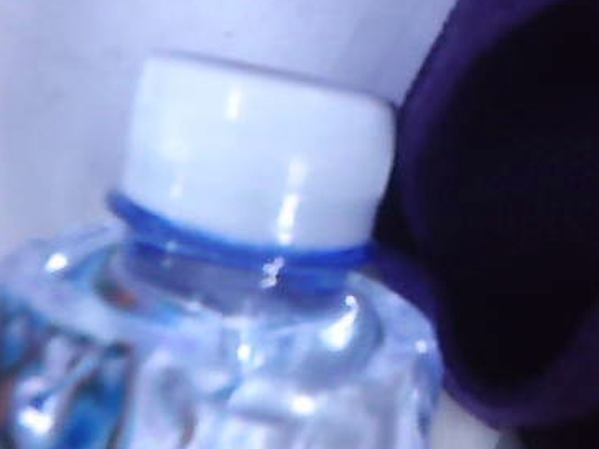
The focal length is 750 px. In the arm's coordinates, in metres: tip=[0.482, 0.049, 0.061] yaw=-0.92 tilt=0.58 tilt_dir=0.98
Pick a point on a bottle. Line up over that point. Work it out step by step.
Bottle: pixel (188, 357)
Going straight down, the gripper lands at: (214, 412)
Offset right in the image ~ 0.002 m
Offset up in the image ~ 0.012 m
Image right, in the arm's axes = (cos(yaw), sin(yaw)) = (cos(-0.92), sin(-0.92)) = (0.606, -0.796)
Image up, in the arm's axes = (-sin(yaw), cos(yaw)) = (0.796, 0.606)
Move = offset right * image right + offset up * image up = 0.002 * (0.606, -0.796) + 0.012 * (0.796, 0.606) = (0.011, 0.006) m
New position = tip + move = (0.482, 0.049) + (0.011, 0.006) = (0.493, 0.055) m
Length of the move = sqrt(0.011**2 + 0.006**2) = 0.013 m
Lined up to begin with (within 0.02 m)? 0.013 < 0.02, so yes
